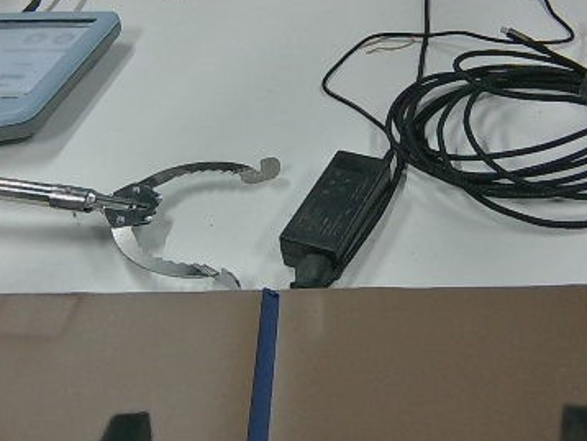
further back: the surface at [433, 109] or the surface at [486, 404]: The surface at [433, 109].
3D distance between the surface at [369, 356] and the surface at [43, 287]: 28.4 centimetres.
dist the surface at [433, 109] to the surface at [486, 404]: 35.1 centimetres.
viewer distance to the surface at [369, 356]: 39.9 centimetres.
the surface at [410, 358] observed depth: 39.5 centimetres.
depth at the surface at [43, 287]: 57.2 centimetres.
